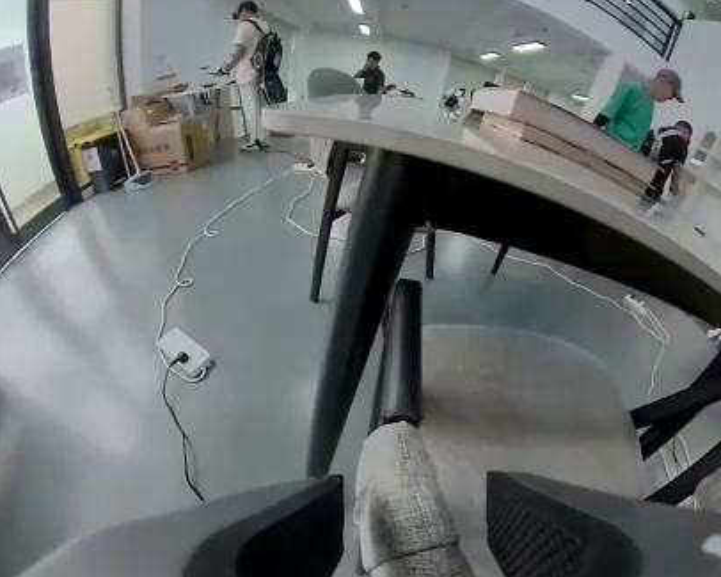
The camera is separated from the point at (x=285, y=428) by 67.5 cm.
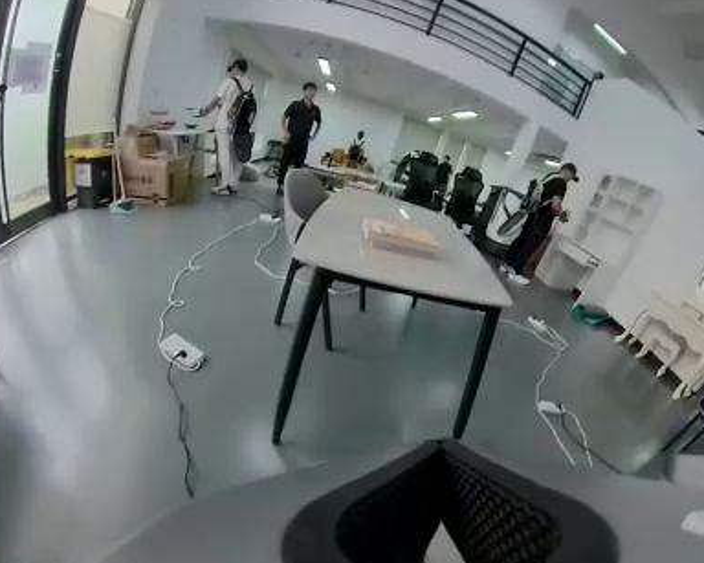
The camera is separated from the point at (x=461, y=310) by 210.7 cm.
